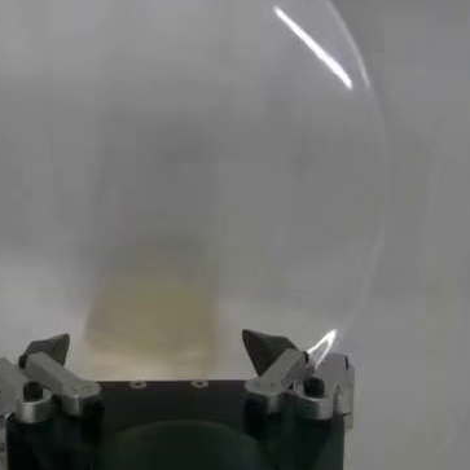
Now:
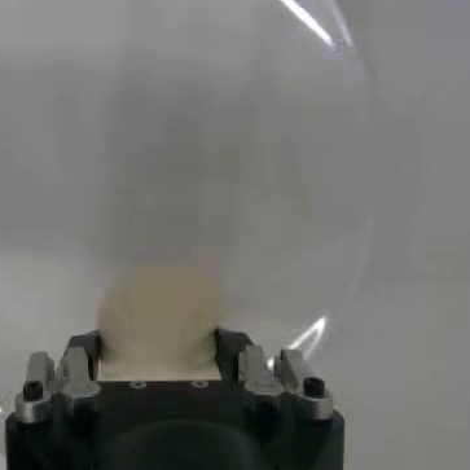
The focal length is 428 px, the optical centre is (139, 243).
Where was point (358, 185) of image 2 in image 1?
[368, 207]
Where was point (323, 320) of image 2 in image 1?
[333, 331]
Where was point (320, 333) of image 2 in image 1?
[330, 343]
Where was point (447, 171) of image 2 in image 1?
[455, 195]
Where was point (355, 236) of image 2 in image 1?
[365, 255]
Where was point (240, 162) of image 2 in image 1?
[256, 182]
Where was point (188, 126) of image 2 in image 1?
[209, 147]
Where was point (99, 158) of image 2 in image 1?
[124, 175]
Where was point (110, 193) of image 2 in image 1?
[134, 208]
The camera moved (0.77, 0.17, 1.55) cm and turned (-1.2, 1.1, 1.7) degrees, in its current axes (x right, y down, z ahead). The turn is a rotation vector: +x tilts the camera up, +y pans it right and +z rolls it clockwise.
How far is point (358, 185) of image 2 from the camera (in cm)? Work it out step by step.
Same point in image 1: (368, 207)
Lens distortion: small
Without the rotation = (368, 207) rotated by (1.2, -1.1, -1.7) degrees = (357, 192)
Disparity in y = 192 − 185 = 7 px, too small to triangulate
Depth ≈ 25.6 cm
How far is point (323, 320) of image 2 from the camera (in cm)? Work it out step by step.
Same point in image 1: (333, 331)
Lens distortion: small
Without the rotation = (333, 331) rotated by (1.2, -1.1, -1.7) degrees = (325, 315)
Disparity in y = 315 − 320 = -5 px, too small to triangulate
Depth ≈ 26.5 cm
